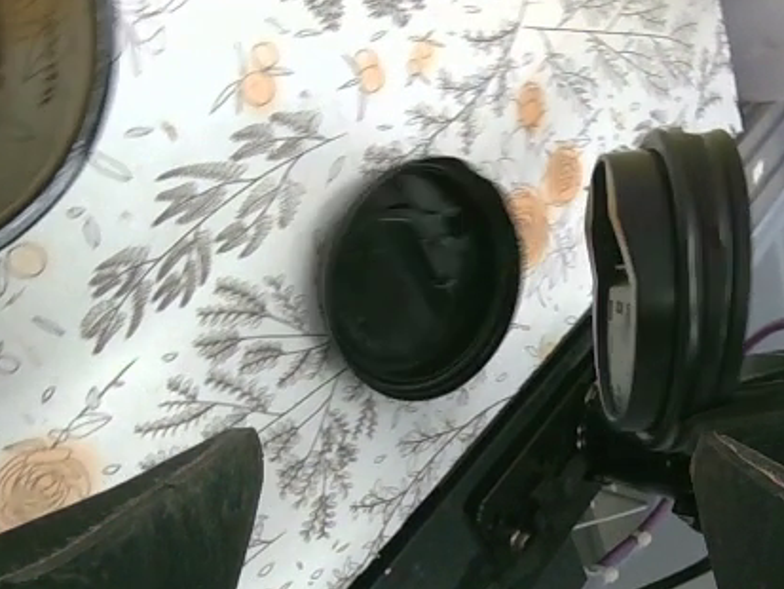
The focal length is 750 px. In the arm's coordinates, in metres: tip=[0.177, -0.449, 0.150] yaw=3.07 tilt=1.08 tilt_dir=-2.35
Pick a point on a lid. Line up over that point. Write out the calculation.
Lid: pixel (420, 268)
Spot straight below the gripper: (164, 379)
Error right in the image ≈ 0.101 m
Error up in the image ≈ 0.033 m
Image right, in the arm's axes = (cos(yaw), sin(yaw)) = (cos(3.07), sin(3.07)) = (-0.997, 0.072)
Image up, in the arm's axes = (-sin(yaw), cos(yaw)) = (-0.072, -0.997)
Move = error right * image right + error up * image up = 0.101 * (-0.997, 0.072) + 0.033 * (-0.072, -0.997) = (-0.103, -0.026) m
New position = tip + move = (0.177, -0.449) + (-0.103, -0.026) = (0.074, -0.475) m
Length of the move = sqrt((-0.103)^2 + (-0.026)^2) = 0.106 m
Lined up before the move (within 0.02 m)? 0.106 >= 0.02, so no
